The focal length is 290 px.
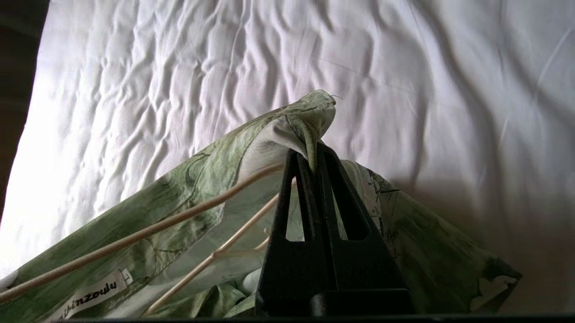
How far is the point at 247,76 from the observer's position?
0.396 m

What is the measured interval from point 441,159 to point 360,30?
169mm

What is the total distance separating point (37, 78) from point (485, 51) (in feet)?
2.831

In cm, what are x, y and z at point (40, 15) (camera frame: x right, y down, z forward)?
(-103.4, -61.2, 119.3)

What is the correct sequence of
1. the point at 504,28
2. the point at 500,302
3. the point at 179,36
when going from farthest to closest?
the point at 179,36 → the point at 504,28 → the point at 500,302

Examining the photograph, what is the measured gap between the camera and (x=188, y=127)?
43.8cm

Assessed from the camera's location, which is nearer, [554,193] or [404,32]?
[554,193]

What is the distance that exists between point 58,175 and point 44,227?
102mm

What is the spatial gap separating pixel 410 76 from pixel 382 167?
10.0cm

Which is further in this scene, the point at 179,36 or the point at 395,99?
the point at 179,36

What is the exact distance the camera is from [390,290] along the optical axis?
0.066 m

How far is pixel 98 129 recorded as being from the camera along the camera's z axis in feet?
1.784

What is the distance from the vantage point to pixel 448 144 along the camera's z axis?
0.898ft

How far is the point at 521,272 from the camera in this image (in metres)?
0.243

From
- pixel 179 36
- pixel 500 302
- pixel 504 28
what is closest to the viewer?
pixel 500 302

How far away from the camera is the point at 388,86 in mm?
306

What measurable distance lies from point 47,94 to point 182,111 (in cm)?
41.6

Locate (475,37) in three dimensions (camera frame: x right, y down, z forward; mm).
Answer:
(183, -121, 278)

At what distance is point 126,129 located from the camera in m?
0.505

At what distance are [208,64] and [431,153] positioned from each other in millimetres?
329

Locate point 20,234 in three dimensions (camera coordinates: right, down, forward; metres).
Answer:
(-0.532, 0.146, 0.567)

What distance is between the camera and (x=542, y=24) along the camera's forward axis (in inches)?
10.05

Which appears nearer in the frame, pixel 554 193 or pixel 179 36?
pixel 554 193
